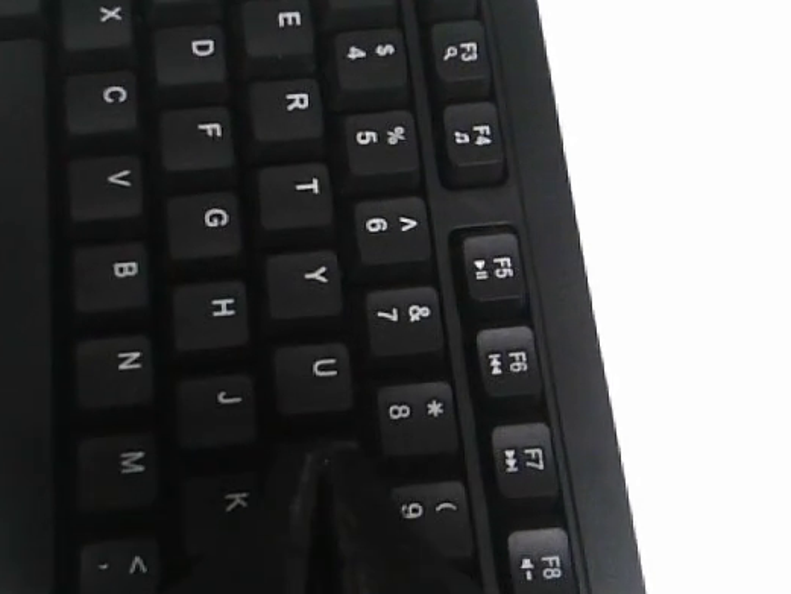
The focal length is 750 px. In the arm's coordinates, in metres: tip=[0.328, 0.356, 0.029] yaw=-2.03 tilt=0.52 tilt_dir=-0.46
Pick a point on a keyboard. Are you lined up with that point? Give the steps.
Keyboard: at (196, 236)
Going straight down, the gripper lands at: (316, 533)
Error right in the picture ~ -0.026 m
Error up in the picture ~ 0.057 m
Picture right, in the arm's axes = (cos(yaw), sin(yaw)) = (cos(-2.03), sin(-2.03)) = (-0.443, -0.896)
Picture up, in the arm's axes = (-sin(yaw), cos(yaw)) = (0.896, -0.443)
Move = error right * picture right + error up * picture up = -0.026 * (-0.443, -0.896) + 0.057 * (0.896, -0.443) = (0.063, -0.002) m
New position = tip + move = (0.328, 0.356) + (0.063, -0.002) = (0.391, 0.354) m
Distance to move = sqrt(0.063**2 + (-0.002)**2) = 0.063 m
Lined up (within 0.02 m)? 0.063 >= 0.02, so no
